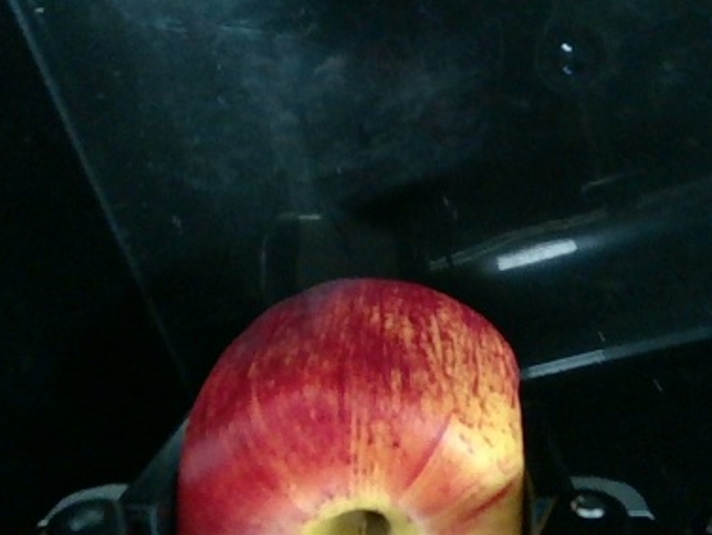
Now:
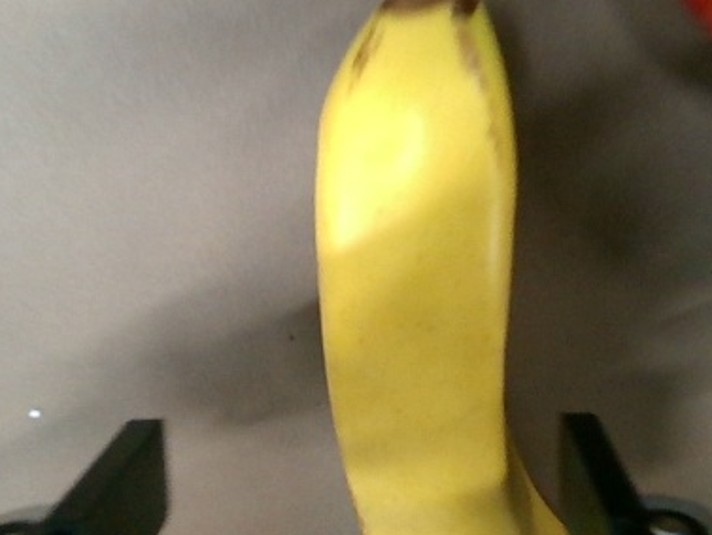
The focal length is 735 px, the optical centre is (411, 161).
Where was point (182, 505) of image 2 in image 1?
out of view
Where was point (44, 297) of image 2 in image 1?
out of view
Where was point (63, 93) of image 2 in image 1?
out of view
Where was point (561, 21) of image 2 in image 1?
out of view
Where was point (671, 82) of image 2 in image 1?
out of view
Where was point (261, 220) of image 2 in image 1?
out of view
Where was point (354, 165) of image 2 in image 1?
out of view
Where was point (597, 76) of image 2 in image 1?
out of view
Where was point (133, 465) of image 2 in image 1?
on the gripper
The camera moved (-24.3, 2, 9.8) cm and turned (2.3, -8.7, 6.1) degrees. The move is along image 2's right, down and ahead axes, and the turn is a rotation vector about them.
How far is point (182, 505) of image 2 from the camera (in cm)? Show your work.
In image 1: out of view, so can't triangulate
Depth: about 18.6 cm
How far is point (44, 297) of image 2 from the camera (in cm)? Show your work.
In image 1: out of view, so can't triangulate
Depth: about 16.6 cm
